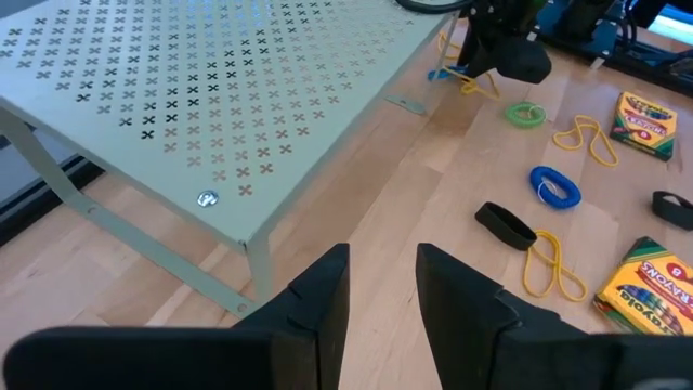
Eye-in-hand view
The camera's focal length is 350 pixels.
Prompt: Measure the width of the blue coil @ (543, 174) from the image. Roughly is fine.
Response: About 2 inches, judging by the image.

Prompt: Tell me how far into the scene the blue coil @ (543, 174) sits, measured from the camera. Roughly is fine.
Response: Estimated at 16 inches.

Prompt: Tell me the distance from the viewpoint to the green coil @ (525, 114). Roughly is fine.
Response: Somewhere near 18 inches.

